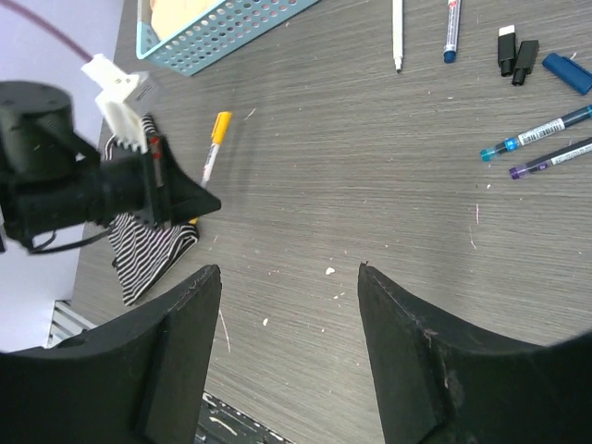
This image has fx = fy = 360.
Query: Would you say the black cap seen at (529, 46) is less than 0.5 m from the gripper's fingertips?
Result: yes
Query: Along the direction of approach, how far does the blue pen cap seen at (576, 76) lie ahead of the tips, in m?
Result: roughly 0.177 m
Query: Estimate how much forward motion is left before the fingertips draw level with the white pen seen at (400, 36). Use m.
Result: roughly 0.297 m
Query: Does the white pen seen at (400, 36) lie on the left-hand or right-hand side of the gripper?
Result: right
